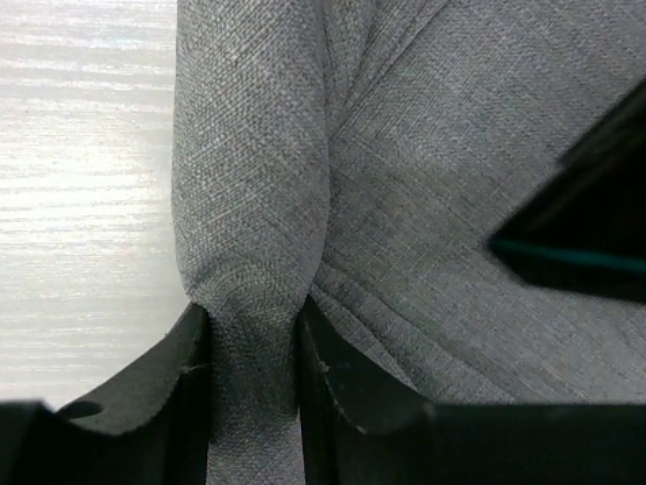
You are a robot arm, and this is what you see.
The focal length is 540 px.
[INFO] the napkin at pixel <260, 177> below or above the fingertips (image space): above
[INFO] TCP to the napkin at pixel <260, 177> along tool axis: 8 mm
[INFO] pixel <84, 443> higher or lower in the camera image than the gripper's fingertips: lower
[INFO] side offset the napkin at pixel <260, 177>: 2 mm to the right
